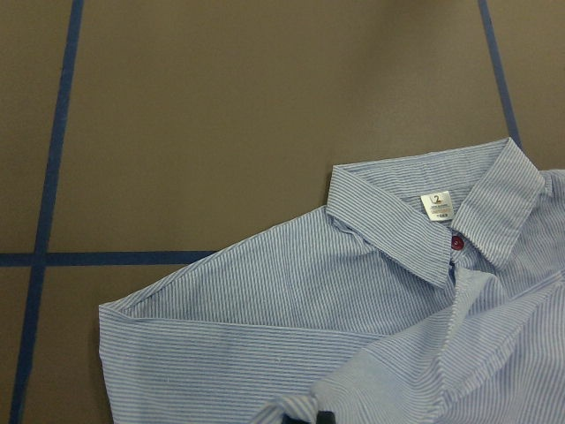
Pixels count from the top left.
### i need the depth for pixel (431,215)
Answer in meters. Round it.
~0.34 m

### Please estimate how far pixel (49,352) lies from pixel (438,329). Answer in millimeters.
~269 mm

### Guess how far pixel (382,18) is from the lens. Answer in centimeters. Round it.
~40 cm

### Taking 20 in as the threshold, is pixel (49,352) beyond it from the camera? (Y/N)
N

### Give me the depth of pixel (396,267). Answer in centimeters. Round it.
~32 cm

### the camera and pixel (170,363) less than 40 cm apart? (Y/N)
Y

